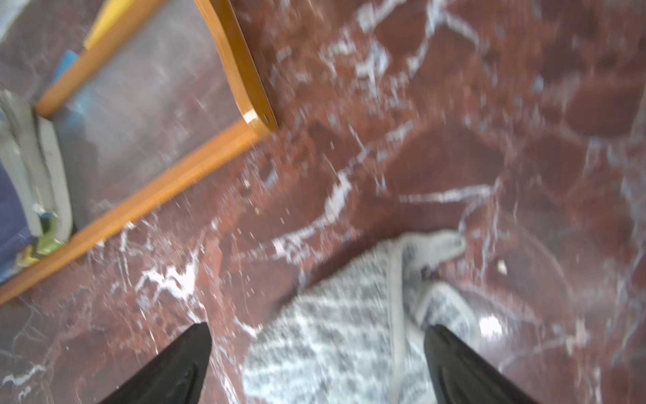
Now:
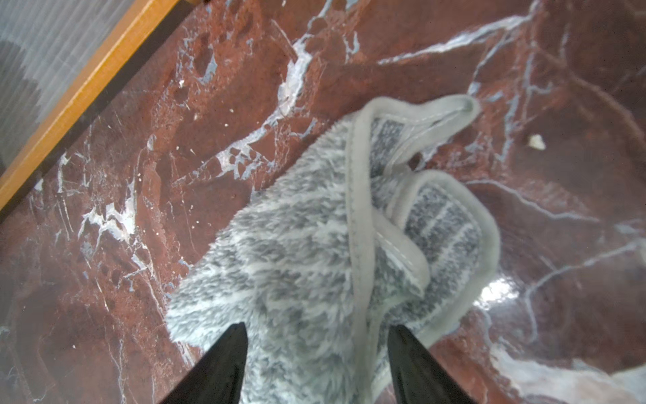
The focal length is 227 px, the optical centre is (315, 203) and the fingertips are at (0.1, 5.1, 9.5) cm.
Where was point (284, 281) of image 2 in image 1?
[344, 359]
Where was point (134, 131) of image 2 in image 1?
[201, 212]
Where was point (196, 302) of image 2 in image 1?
[268, 365]
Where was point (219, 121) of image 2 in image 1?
[276, 216]
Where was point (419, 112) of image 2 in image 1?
[428, 241]
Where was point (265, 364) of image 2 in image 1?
out of view
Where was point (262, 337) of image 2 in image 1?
[326, 397]
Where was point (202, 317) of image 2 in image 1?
[272, 378]
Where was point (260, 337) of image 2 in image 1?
[325, 397]
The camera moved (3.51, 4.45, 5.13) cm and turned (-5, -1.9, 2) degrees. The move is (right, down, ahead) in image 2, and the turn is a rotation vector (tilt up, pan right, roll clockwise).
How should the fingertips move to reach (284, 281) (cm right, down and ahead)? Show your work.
In image 1: (344, 359)
Lens distortion: small
Corrected for the turn = (344, 359) rotated by (5, 1.9, -2) degrees = (355, 331)
Parallax in x = 355 - 284 = 71 px
Pixels from centre = 355 - 315 = 40 px
Depth = (focal length · move right - pixels from centre · move ahead) / parallax = (227 · 3.51 - 40 · 5.13) / 71 = (796.77 - 205.2) / 71 = 591.57 / 71 = 8.3 cm
Right of the camera ≈ -1.1 cm
Down from the camera ≈ 2.7 cm
Offset = (right, down, depth) - fingertips = (-1.1, 2.7, 8.3) - (0.1, 5.1, 9.5) = (-1.2, -2.4, -1.2) cm
Would the fingertips close on that exact spot? no
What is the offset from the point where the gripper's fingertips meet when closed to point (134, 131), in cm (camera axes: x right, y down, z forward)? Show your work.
In image 1: (201, 212)
Lens distortion: small
Corrected for the turn = (201, 212) rotated by (5, 1.9, -2) degrees = (210, 196)
Parallax in x = 210 - 134 = 76 px
Pixels from centre = 210 - 315 = -105 px
Depth = (focal length · move right - pixels from centre · move ahead) / parallax = (227 · 3.51 - (-105) · 5.13) / 76 = (796.77 - (-538.65)) / 76 = 1335.42 / 76 = 17.6 cm
Right of the camera ≈ -14.1 cm
Down from the camera ≈ -5.2 cm
Offset = (right, down, depth) - fingertips = (-14.1, -5.2, 17.6) - (0.1, 5.1, 9.5) = (-14.2, -10.3, 8.1) cm
Would the fingertips close on that exact spot? no
